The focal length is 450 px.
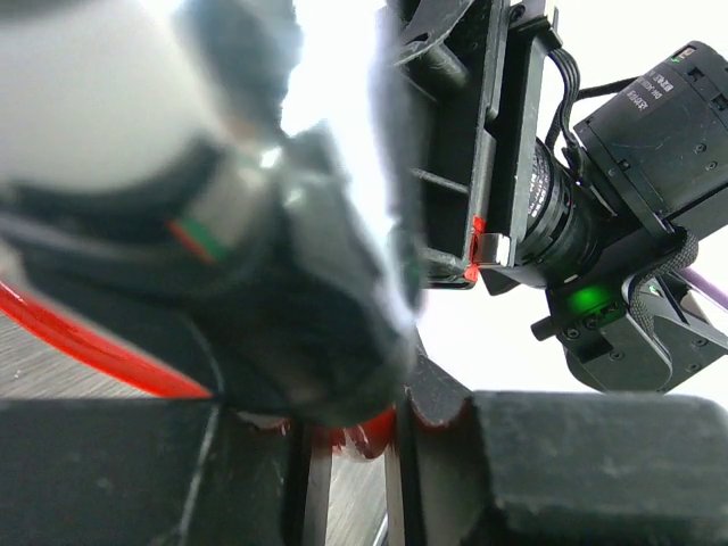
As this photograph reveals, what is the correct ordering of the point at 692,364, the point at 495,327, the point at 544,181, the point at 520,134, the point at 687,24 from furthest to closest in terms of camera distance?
the point at 495,327 > the point at 687,24 > the point at 692,364 > the point at 544,181 > the point at 520,134

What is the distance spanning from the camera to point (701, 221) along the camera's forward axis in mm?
186

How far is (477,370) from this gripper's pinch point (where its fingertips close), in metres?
0.628

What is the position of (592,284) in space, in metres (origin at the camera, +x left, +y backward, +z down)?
(-0.108, -0.210, 0.005)

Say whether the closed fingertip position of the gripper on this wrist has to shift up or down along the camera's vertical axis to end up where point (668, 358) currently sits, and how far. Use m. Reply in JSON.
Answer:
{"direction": "down", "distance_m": 0.022}

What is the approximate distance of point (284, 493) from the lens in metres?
0.062

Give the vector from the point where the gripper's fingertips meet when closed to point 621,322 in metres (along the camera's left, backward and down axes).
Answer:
(-0.115, -0.045, 0.004)

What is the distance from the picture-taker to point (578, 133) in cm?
18.8

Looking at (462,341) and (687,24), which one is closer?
(687,24)

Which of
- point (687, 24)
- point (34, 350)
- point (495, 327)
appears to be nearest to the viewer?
point (34, 350)

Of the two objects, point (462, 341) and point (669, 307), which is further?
point (462, 341)

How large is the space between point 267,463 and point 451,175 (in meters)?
0.098

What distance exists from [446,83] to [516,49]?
3.1 centimetres

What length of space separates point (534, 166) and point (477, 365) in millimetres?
610

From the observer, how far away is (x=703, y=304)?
9.19 inches

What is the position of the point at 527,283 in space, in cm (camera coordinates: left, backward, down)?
(-8.2, -22.3, 0.4)

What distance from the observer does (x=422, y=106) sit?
0.432ft

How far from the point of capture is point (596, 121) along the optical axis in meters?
0.186

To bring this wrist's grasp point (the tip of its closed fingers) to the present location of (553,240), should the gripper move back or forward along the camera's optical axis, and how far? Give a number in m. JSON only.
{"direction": "forward", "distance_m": 0.037}

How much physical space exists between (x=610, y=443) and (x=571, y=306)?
0.195 m

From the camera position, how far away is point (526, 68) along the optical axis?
0.454 feet

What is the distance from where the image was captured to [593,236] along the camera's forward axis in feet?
0.670

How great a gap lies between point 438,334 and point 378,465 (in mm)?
265

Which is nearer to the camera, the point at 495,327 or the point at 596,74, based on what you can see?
the point at 596,74

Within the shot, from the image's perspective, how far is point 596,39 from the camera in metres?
0.545

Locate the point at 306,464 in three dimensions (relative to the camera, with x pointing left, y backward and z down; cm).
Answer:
(1.0, -7.6, 3.2)

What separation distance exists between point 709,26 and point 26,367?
28.61 inches
